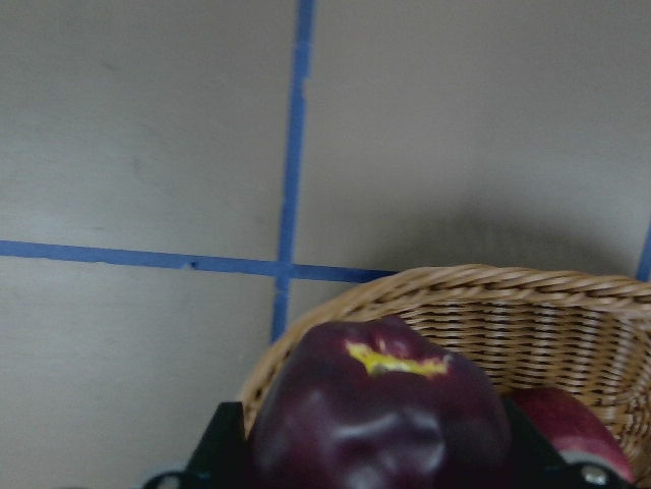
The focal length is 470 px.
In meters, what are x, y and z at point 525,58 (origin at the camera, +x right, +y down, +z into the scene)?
(0.115, -0.108, 0.275)

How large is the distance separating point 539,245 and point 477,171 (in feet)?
0.216

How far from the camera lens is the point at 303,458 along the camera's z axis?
0.129m

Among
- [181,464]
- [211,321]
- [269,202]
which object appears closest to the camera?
[269,202]

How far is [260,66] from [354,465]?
22.1 cm

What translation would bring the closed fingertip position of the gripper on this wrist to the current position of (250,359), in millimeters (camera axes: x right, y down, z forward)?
(-65, 21, 165)

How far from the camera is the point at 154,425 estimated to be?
0.338 meters

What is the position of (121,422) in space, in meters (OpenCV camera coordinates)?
(-0.147, 0.126, 0.336)

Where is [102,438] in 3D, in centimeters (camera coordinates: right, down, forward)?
(-16.2, 14.0, 33.9)

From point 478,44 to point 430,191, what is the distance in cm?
8.8

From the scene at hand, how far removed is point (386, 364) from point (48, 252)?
249 millimetres

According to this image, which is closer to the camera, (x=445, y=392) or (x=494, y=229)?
(x=445, y=392)

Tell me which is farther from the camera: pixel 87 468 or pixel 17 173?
pixel 87 468

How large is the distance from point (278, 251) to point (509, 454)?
0.200 metres

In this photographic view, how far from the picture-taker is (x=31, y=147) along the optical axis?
28.0 centimetres

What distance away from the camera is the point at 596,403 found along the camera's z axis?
0.319 metres

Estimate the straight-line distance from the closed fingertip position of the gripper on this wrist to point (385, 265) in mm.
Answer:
157

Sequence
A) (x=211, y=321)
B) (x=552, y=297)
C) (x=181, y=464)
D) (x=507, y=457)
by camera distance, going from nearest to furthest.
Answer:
(x=507, y=457)
(x=552, y=297)
(x=211, y=321)
(x=181, y=464)

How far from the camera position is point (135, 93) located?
273mm

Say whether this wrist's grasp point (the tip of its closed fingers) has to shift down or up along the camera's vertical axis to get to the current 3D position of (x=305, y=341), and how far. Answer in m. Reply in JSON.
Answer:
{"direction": "up", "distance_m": 0.025}

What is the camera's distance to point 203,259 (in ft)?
0.994

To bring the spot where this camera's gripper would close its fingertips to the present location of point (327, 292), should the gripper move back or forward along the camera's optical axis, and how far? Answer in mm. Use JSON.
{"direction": "forward", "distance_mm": 152}

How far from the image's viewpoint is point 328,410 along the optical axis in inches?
5.28

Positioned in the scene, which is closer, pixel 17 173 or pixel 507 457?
pixel 507 457

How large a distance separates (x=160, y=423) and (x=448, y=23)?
0.322m

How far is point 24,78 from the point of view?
0.269 metres

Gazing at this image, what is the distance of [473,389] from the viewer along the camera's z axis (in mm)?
141
